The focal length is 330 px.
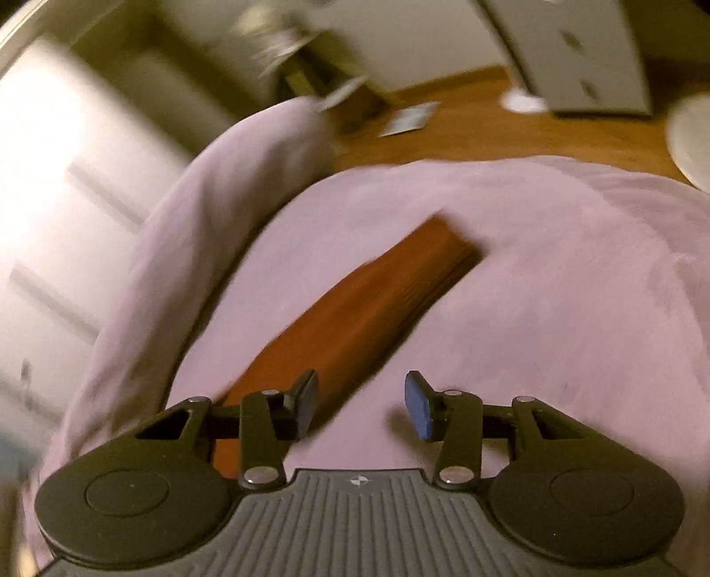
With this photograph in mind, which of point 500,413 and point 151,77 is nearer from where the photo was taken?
point 500,413

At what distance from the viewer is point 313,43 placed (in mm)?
1515

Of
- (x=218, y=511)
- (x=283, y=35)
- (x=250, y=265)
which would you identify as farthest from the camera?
(x=283, y=35)

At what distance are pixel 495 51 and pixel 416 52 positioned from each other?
45.3 cm

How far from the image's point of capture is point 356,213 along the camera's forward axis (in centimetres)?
33.1

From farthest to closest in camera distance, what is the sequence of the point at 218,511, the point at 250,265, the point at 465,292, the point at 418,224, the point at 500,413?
1. the point at 250,265
2. the point at 418,224
3. the point at 465,292
4. the point at 500,413
5. the point at 218,511

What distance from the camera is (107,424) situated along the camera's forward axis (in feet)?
1.295

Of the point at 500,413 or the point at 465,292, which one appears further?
the point at 465,292

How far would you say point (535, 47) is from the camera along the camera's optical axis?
0.693 m

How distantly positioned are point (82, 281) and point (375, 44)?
2.291m

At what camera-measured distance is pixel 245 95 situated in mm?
2649

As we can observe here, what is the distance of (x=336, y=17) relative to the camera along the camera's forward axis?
4.444ft

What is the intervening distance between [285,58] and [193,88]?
2.324m

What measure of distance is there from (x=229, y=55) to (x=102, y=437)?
9.699 feet

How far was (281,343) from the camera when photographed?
0.277 m

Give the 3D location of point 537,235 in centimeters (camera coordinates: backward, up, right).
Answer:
(-18.1, 4.0, 10.9)

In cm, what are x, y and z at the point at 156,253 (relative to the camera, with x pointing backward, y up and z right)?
(-43.2, 7.2, -31.0)

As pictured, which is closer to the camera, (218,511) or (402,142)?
(218,511)

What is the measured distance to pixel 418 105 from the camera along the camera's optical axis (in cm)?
164.9

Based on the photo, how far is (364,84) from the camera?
1800 millimetres

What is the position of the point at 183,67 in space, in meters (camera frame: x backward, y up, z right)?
(-2.543, 2.529, -1.922)

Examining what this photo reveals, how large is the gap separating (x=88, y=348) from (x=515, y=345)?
96.18 inches

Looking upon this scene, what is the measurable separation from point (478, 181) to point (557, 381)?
17.1 cm
